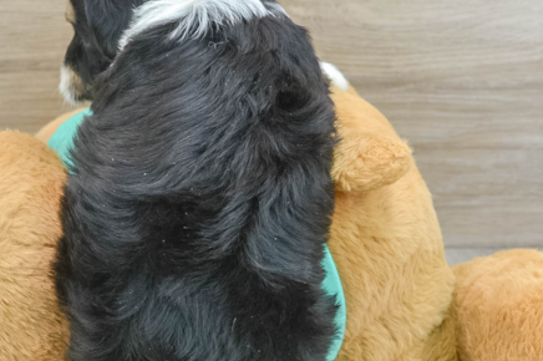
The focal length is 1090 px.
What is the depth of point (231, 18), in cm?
52.7
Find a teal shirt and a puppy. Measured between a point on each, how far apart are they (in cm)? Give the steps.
Teal shirt: pixel (328, 263), depth: about 55.9 cm
Puppy: pixel (202, 204), depth: about 50.5 cm
Gap across the image: about 7.0 cm
Depth gap = 55.9 - 50.5 = 5.4 cm
Total distance = sqrt(gap across the image^2 + depth gap^2) = sqrt(7.0^2 + 5.4^2) = 8.8 cm
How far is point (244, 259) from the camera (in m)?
0.51
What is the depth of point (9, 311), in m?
0.55
